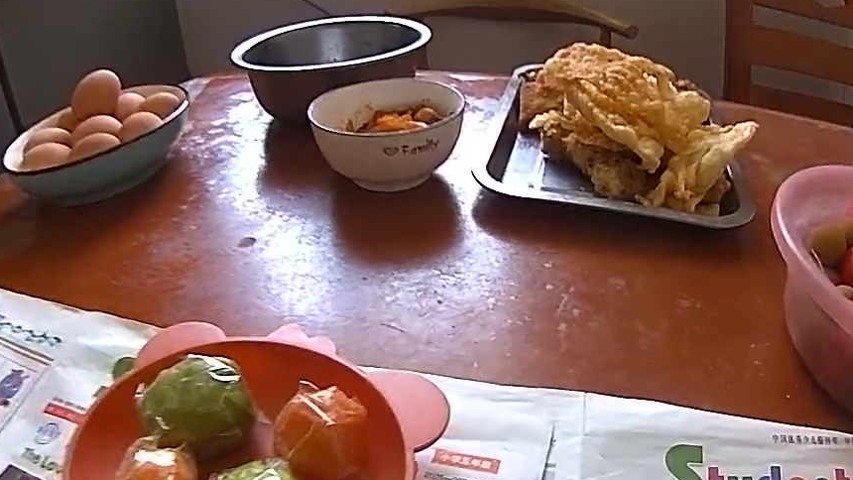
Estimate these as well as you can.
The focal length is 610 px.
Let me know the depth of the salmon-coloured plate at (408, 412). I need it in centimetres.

25.2 cm

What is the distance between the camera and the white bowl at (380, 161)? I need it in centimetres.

40.2 cm

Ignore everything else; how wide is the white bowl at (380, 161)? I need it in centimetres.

10.2 cm

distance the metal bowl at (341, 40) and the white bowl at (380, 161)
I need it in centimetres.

27.9 cm

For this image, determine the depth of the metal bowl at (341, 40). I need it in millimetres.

594 mm

